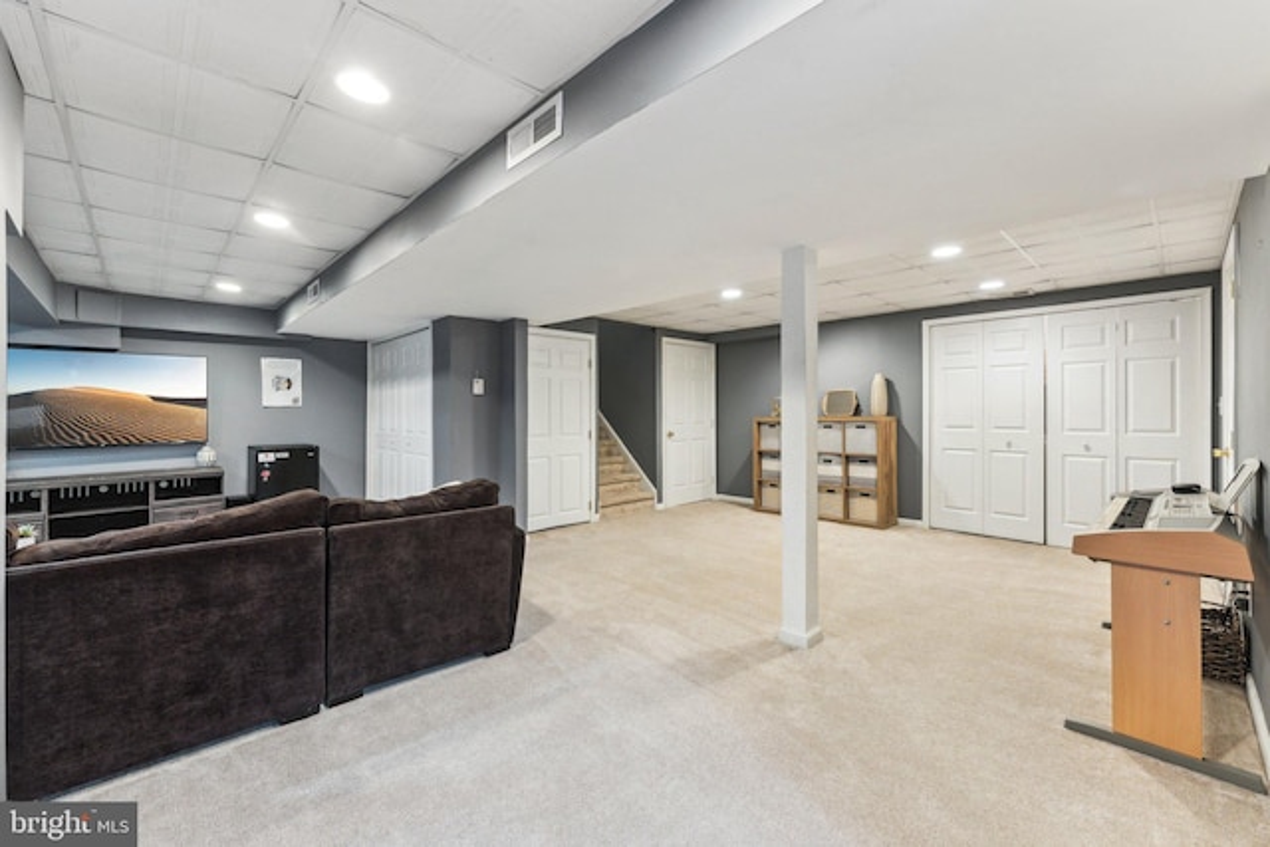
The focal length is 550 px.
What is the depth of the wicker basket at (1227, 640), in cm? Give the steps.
Edges: (1223, 605), (1225, 683)
Actual span ≈ 36.2 cm
Apparent span = sqrt((1225 - 1223)^2 + (683 - 605)^2) = 78 px
Depth = focal length * actual span / apparent span = 550 * 36.2 / 78 = 255.3 cm
